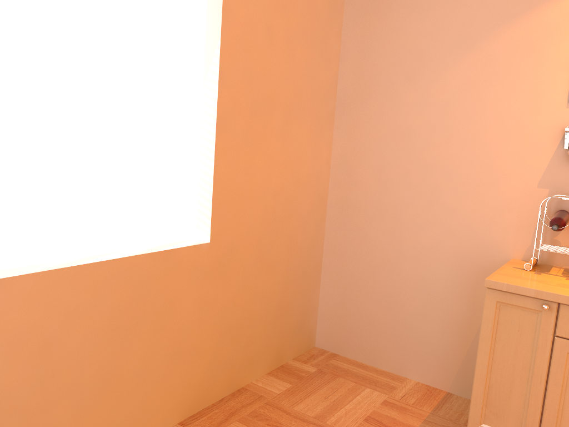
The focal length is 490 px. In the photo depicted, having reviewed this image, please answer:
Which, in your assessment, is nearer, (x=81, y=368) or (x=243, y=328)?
(x=81, y=368)

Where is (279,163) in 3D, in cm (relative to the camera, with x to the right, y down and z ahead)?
(-3, -29, 285)

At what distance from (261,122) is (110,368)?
1.42 m

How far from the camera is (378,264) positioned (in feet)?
10.5

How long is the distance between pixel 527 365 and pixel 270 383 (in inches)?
55.8

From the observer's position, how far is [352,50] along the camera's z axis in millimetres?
3183

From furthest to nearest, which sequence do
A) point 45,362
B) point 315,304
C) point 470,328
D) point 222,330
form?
point 315,304 > point 470,328 > point 222,330 > point 45,362

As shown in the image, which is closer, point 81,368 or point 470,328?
point 81,368

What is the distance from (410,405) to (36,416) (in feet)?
6.32

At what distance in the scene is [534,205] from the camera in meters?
2.64

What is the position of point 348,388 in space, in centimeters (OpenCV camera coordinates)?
(38, 104, 293)

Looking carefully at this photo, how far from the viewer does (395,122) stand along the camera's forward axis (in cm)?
305

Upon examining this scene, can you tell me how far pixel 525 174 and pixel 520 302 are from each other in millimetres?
820

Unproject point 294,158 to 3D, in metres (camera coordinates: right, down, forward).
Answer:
(0.06, -0.33, 2.96)

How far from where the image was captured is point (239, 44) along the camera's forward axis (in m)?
2.44

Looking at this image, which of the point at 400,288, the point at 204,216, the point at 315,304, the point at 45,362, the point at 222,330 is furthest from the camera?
the point at 315,304

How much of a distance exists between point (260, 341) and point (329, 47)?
1871 millimetres

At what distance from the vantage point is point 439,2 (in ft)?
9.34

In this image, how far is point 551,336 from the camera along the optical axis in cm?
209

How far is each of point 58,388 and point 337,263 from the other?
1.95 m

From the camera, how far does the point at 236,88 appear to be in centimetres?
247

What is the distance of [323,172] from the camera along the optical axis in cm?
327

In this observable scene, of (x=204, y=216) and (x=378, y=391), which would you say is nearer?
(x=204, y=216)
